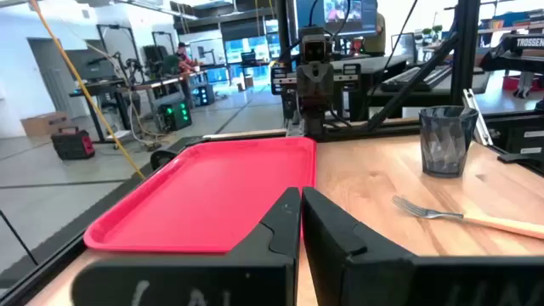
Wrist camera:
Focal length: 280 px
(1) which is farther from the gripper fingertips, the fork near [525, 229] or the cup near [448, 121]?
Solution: cup
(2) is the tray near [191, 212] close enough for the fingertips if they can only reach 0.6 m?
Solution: Yes.
